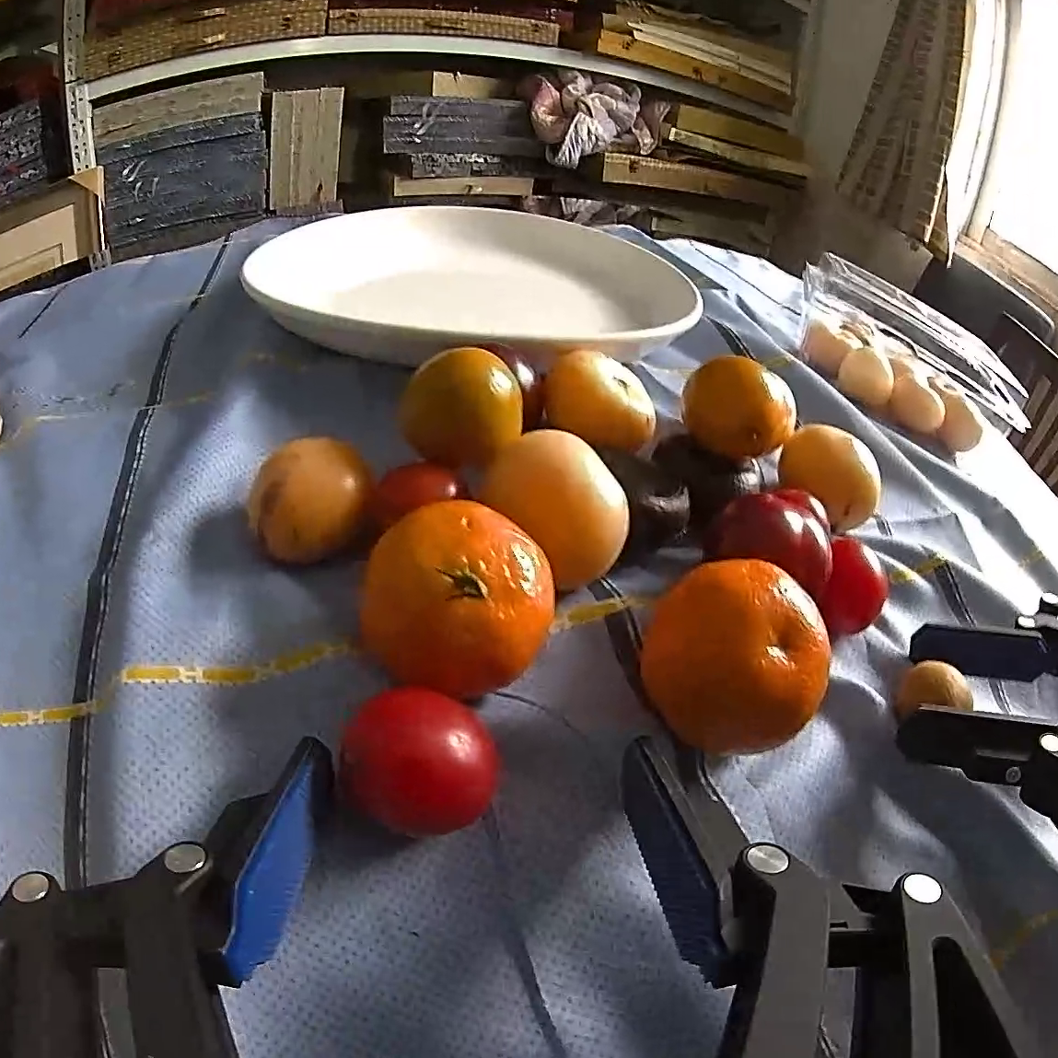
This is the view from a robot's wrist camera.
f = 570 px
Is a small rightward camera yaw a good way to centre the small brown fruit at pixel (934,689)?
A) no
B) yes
B
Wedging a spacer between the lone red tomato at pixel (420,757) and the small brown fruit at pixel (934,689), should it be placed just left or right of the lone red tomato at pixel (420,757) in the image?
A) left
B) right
B
